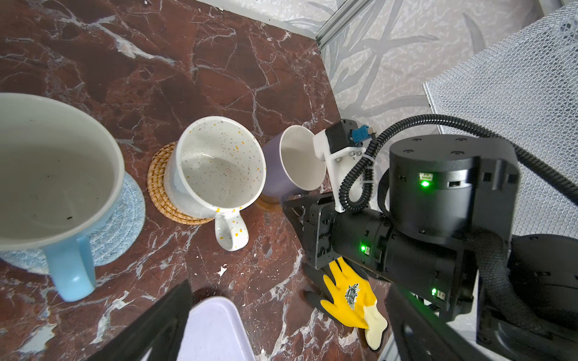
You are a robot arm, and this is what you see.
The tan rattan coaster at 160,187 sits 21.8 centimetres from the gripper's fingertips.
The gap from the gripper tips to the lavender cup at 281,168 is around 17.2 centimetres.
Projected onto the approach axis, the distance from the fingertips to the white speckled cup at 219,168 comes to 19.7 centimetres.
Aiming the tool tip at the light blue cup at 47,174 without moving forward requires 22.1 centimetres left and 0.7 centimetres up.
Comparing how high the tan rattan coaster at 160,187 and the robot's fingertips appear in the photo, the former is higher.
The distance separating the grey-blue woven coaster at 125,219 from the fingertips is 21.0 centimetres.
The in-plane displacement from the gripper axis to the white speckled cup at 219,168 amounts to 9.2 centimetres left and 2.5 centimetres down.
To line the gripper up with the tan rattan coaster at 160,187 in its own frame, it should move 15.1 centimetres left and 2.9 centimetres down.
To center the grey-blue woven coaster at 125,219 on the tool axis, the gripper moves 17.0 centimetres left and 4.3 centimetres down.
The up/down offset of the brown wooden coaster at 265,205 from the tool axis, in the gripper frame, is 9.0 centimetres down.
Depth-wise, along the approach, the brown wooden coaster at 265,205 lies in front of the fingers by 21.0 centimetres.
